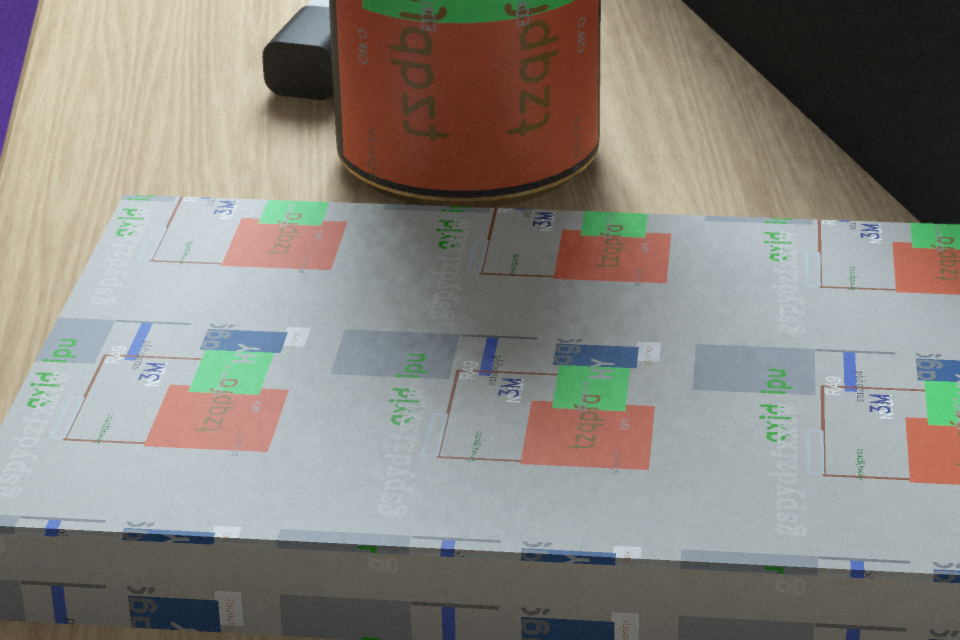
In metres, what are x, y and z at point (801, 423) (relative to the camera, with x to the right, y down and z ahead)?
(0.061, 0.020, 0.459)

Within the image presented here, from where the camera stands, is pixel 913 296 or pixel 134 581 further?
pixel 913 296

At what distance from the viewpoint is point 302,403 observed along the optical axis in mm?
468

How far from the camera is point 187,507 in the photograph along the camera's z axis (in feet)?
1.437

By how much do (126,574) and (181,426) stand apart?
3.8 cm

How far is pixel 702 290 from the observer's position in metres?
0.505

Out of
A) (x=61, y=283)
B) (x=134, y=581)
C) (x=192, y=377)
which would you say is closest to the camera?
(x=134, y=581)

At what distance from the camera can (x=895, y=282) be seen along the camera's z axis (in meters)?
0.506

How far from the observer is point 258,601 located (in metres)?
0.435

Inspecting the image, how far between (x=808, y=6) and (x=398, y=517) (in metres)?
0.234

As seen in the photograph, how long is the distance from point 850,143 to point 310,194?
0.443ft

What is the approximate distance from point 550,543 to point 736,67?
258 mm

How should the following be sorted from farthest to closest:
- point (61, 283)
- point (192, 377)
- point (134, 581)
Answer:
point (61, 283), point (192, 377), point (134, 581)

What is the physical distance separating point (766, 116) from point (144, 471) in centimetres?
23.8

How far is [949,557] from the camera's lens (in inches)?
16.55

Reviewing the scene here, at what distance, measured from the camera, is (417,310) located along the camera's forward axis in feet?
1.639

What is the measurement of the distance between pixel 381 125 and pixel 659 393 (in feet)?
0.445

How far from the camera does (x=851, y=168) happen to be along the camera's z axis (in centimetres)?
59.9

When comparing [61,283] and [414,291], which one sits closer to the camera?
[414,291]

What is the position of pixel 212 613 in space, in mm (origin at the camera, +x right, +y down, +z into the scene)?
(-48, 53, 437)

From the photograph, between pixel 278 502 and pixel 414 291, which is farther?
pixel 414 291

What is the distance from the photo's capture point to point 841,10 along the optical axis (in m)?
0.595

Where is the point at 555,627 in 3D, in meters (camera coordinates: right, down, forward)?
(0.013, 0.055, 0.430)
